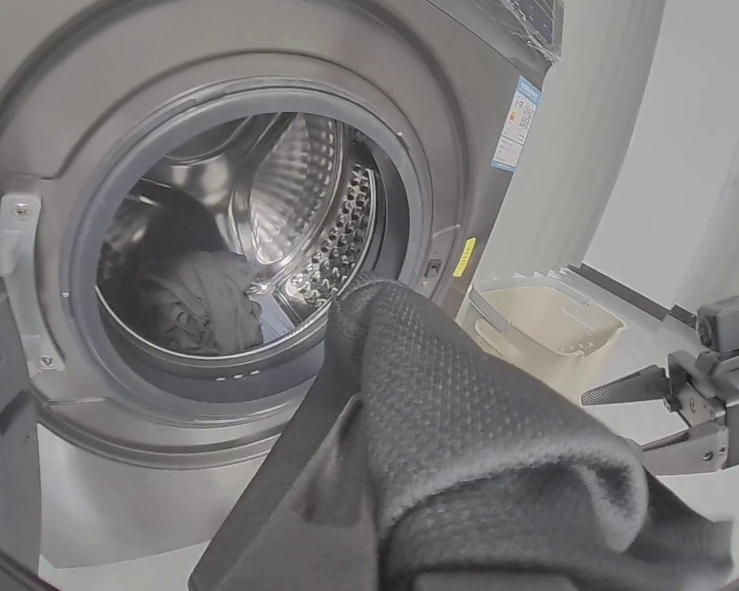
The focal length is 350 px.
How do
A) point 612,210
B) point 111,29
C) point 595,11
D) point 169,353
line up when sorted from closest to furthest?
point 111,29 → point 169,353 → point 595,11 → point 612,210

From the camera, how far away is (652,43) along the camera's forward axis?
4.467 ft

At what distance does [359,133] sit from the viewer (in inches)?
10.02

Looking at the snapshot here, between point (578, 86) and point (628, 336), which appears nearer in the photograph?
point (578, 86)

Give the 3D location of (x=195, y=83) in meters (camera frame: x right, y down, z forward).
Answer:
(-0.104, -0.117, 0.163)

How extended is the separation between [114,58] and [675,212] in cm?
259.0

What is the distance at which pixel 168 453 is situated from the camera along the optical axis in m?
0.322

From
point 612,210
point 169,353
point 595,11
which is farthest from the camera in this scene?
point 612,210

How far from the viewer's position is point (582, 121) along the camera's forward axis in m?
1.325

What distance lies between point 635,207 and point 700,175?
1.538 feet

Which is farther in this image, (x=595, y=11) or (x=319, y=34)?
(x=595, y=11)

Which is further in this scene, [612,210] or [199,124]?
[612,210]

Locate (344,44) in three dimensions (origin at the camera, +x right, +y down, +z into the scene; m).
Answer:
(-0.019, -0.170, 0.197)

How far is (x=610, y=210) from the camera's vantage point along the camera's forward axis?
1985mm

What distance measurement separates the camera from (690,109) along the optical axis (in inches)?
54.82

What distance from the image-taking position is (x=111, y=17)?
11.3cm

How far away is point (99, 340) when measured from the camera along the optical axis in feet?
0.716

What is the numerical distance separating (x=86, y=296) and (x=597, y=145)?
2.087 meters

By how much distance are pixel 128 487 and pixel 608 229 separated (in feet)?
8.563

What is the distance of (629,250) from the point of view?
1961 millimetres

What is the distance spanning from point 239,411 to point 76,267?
0.220 meters

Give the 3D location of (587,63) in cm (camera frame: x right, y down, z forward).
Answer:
(96.7, -96.1, 111.4)

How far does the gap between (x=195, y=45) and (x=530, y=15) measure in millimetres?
326
